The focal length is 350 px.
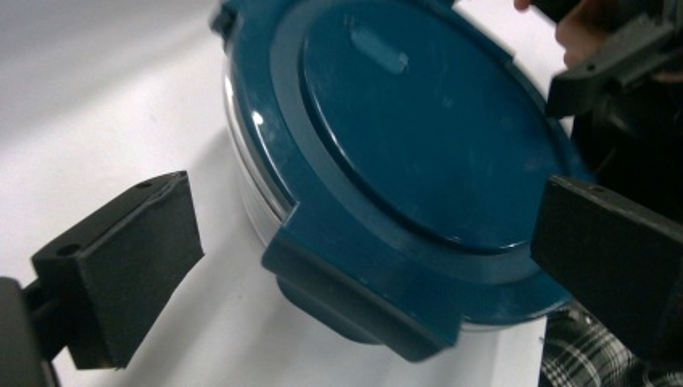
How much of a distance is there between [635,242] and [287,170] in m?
0.074

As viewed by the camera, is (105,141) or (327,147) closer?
(327,147)

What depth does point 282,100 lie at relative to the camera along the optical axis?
0.097 metres

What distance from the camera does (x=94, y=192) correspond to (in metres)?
0.125

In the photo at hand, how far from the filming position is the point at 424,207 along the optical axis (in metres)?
0.100

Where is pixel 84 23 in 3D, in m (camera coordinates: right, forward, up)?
(-0.114, 0.154, 0.076)

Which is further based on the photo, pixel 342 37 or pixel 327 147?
pixel 342 37

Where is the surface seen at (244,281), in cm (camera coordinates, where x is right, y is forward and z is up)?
(-3.7, 13.4, -3.4)

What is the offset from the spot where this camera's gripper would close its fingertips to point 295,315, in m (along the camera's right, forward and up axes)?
(-0.028, 0.023, -0.040)

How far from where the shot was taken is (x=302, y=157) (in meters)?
0.091

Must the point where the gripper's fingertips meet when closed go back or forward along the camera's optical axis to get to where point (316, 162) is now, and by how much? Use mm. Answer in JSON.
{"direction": "back", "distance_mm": 21}

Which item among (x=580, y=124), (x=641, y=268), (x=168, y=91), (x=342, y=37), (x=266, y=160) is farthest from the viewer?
(x=580, y=124)

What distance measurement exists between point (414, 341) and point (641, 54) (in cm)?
12.5

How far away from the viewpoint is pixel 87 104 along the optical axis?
13.9cm

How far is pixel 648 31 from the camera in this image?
0.119m

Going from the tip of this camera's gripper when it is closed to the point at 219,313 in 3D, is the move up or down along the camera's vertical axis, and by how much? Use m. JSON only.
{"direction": "down", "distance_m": 0.036}

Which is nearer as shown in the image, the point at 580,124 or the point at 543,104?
the point at 543,104

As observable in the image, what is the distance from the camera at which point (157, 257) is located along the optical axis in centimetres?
7.1

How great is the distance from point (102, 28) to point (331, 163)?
139mm

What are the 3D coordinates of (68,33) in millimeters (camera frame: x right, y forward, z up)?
(-117, 149, 69)

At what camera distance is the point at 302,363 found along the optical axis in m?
0.129

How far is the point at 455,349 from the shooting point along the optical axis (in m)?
0.160

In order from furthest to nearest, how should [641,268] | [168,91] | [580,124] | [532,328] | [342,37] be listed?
[580,124], [532,328], [168,91], [342,37], [641,268]

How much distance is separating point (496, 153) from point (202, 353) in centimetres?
12.5

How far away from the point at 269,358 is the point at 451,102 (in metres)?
0.115

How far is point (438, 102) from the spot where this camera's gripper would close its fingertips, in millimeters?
50

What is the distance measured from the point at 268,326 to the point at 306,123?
0.078 meters
